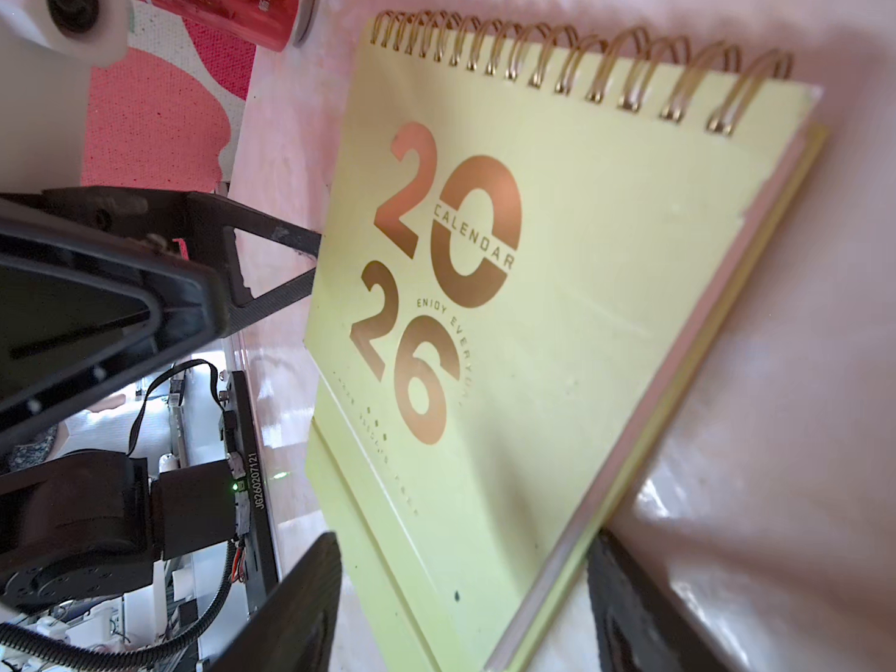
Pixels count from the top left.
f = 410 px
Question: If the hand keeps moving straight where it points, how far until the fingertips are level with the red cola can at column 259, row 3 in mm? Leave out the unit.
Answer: 197

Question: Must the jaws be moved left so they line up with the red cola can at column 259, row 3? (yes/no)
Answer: yes

